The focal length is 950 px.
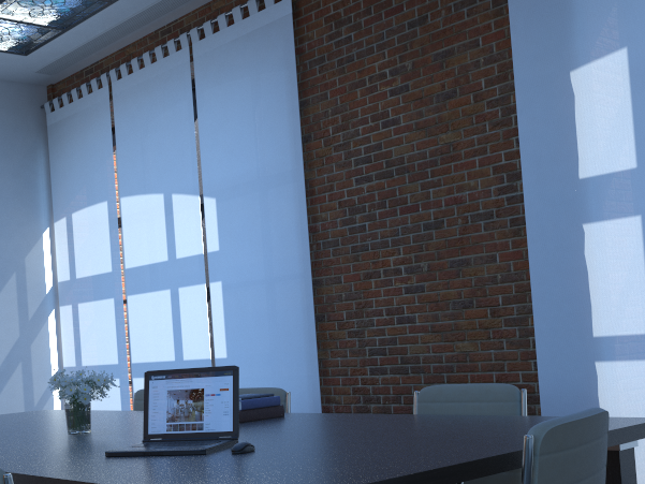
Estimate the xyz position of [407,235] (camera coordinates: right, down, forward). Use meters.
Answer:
(0.56, -0.04, 6.35)

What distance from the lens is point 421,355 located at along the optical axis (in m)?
6.24

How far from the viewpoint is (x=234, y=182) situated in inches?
297

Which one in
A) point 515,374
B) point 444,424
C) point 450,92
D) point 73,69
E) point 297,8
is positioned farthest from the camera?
point 73,69

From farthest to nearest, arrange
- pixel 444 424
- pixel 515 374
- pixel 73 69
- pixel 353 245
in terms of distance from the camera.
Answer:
pixel 73 69
pixel 353 245
pixel 515 374
pixel 444 424

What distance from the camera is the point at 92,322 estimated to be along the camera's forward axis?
9082 millimetres

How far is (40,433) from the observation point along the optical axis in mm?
4446

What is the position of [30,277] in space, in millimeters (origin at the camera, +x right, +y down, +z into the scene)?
(-2961, 354, 9488)

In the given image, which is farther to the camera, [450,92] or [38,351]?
[38,351]

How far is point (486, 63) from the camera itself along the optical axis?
19.5 feet

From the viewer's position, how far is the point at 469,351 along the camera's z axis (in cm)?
596

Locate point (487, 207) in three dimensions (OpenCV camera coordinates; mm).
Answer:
(1000, -204, 5892)

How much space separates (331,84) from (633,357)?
9.67 feet

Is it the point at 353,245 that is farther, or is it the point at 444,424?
the point at 353,245

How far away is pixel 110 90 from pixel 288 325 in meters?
3.38

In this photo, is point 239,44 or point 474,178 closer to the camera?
point 474,178

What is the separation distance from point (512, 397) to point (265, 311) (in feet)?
11.6

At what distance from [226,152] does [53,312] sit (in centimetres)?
317

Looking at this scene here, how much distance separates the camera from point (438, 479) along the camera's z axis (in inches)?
95.7

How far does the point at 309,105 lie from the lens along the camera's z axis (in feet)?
23.1

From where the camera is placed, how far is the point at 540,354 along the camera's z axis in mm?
5512

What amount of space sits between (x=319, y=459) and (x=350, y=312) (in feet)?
13.0

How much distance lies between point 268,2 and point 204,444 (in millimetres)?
4758
